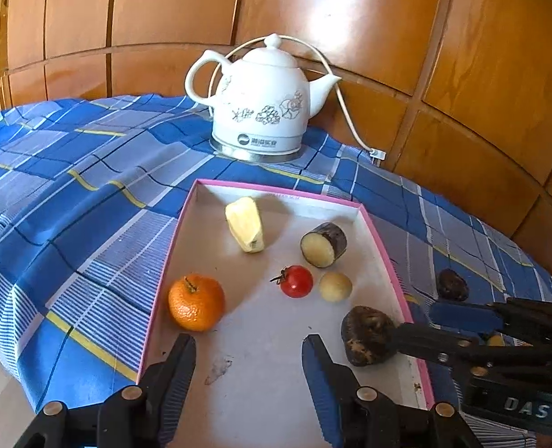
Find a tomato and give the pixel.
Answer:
(295, 282)

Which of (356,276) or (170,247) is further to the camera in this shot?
(356,276)

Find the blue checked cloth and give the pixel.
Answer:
(71, 207)

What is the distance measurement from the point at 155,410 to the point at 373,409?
2.51 inches

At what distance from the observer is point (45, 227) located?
0.722 feet

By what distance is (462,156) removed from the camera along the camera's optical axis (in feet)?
1.558

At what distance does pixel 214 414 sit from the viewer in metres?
0.132

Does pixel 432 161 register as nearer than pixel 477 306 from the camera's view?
No

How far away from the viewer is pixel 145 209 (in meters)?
0.272

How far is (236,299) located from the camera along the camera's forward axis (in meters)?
0.204

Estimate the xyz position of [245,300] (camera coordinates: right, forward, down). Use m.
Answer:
(-0.024, 0.205, 0.059)

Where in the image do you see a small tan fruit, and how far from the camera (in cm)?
(335, 287), 21.3 cm

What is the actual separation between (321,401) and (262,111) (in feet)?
1.172

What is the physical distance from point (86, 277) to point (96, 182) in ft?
0.529

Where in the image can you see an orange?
[196, 301]

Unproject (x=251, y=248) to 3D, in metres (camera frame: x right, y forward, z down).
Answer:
(-0.021, 0.237, 0.021)

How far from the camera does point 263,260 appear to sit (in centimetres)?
24.3

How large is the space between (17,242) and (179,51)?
0.552 metres

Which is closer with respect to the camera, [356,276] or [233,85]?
[356,276]

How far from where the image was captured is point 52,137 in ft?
1.322

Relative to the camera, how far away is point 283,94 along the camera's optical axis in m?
0.355
